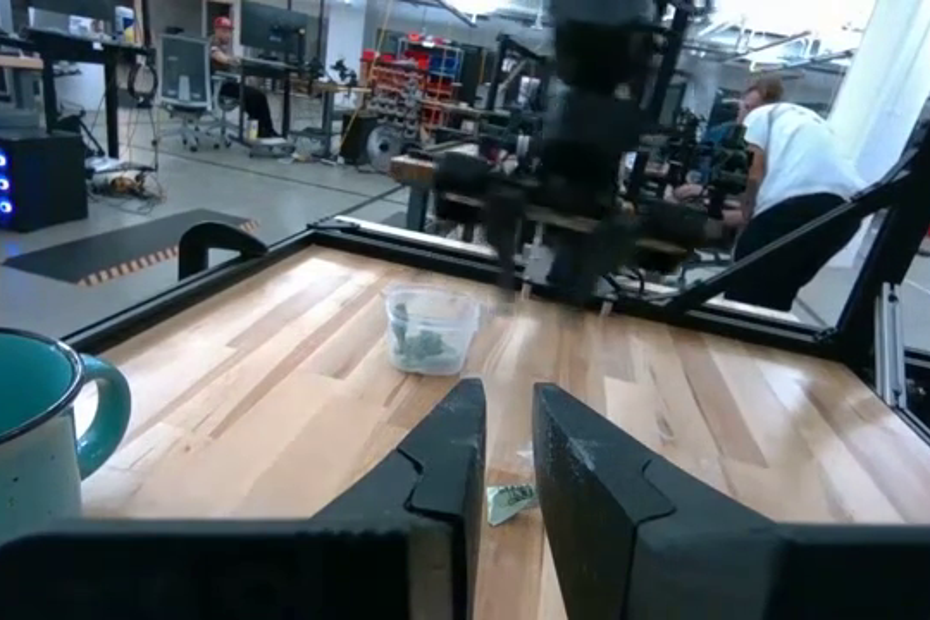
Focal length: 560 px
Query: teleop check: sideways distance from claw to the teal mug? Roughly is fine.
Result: left: 7 inches
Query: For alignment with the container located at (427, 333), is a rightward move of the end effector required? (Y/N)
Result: N
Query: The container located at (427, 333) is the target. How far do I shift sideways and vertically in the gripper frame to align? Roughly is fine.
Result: left: 2 inches, then down: 5 inches
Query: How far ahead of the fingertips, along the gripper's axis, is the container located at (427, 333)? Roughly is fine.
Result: 14 inches
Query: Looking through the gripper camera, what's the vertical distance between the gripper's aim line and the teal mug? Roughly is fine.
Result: down: 3 inches
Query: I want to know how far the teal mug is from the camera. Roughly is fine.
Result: 8 inches
